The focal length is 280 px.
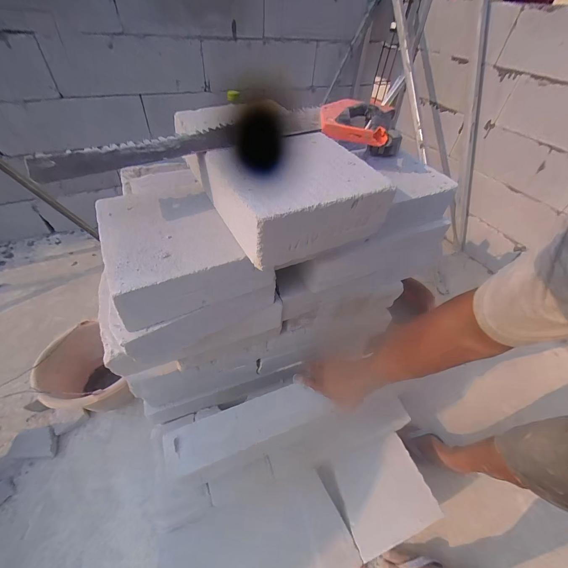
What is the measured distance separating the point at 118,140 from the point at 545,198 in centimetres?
210.5

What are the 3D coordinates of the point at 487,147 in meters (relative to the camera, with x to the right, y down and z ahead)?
(1.001, -0.674, 1.377)

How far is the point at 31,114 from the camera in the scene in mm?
1211

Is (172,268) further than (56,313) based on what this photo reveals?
No

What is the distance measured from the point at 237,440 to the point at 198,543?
0.316 metres

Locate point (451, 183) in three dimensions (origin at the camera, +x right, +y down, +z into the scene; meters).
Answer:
(0.318, -0.191, 0.531)

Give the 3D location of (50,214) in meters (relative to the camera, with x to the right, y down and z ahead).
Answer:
(-1.233, -0.370, 1.476)

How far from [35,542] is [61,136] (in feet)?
5.132

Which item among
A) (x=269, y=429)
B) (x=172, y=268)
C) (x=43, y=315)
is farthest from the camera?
(x=43, y=315)

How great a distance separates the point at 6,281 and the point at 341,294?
61.97 inches

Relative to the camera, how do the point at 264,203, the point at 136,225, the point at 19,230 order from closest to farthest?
the point at 264,203 < the point at 136,225 < the point at 19,230

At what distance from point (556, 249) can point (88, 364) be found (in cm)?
119.9

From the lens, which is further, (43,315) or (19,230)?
(19,230)

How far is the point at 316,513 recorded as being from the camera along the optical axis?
25.45 inches

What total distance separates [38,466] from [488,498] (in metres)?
1.301

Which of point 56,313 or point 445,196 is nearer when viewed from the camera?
point 445,196

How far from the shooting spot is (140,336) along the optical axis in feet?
1.161

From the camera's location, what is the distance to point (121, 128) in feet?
4.807

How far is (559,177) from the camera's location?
3.831ft

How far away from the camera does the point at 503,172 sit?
1.335 meters

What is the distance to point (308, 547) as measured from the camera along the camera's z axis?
60.5 centimetres

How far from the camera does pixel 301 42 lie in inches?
60.71

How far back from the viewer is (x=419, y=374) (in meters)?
0.418
